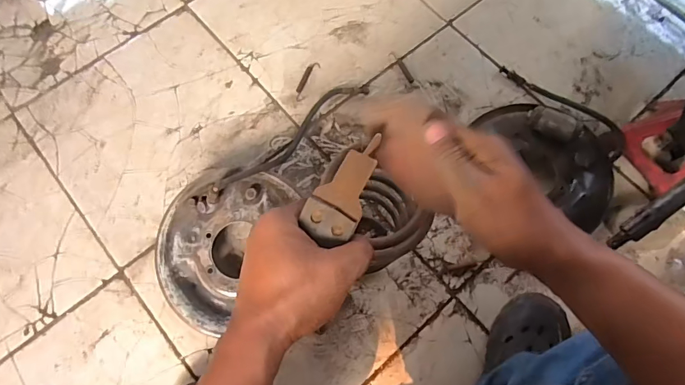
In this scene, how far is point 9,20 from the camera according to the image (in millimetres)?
851

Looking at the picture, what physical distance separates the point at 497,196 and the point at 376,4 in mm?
735

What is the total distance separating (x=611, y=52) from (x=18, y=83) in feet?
3.909

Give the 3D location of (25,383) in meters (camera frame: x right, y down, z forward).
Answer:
(-0.493, 0.296, 0.649)

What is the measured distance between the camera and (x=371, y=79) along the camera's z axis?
82.6cm

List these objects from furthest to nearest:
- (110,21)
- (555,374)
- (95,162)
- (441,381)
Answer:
(110,21) → (95,162) → (441,381) → (555,374)

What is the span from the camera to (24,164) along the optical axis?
2.503 ft

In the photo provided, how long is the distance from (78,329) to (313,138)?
51.2 centimetres

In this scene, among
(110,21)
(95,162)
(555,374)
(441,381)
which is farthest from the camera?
(110,21)

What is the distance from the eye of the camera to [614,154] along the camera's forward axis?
30.42 inches

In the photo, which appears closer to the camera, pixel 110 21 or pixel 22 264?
pixel 22 264

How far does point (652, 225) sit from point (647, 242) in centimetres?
26.4

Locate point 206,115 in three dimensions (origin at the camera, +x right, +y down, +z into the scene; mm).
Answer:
(-263, -148, 802)

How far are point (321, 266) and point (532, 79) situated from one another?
0.765m

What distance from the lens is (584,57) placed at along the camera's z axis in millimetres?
851

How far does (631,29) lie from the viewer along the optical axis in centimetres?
85.9

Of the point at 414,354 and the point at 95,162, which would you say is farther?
the point at 95,162

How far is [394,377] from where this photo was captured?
0.665m

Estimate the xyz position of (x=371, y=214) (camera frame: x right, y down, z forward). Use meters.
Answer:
(0.052, 0.039, 0.752)

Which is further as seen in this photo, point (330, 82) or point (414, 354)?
point (330, 82)

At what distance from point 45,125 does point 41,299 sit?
1.075 feet

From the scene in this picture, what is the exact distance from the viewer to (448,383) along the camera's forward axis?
660 mm

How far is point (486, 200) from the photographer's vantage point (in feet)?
0.827
